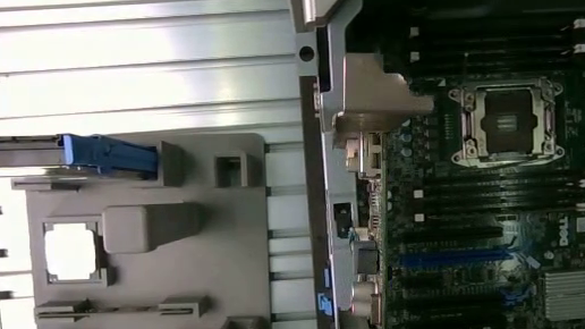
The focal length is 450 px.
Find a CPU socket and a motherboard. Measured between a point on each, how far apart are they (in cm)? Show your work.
CPU socket: at (508, 115), depth ≈ 39.1 cm
Motherboard: at (520, 191), depth ≈ 39.7 cm
Offset across the image ≈ 6.8 cm
Depth offset = 39.7 - 39.1 = 0.6 cm
Total distance = √(offset across the image² + depth offset²) = √(6.8² + 0.6²) = 6.8 cm
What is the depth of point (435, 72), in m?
0.386
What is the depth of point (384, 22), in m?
0.381
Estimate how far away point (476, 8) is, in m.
0.372
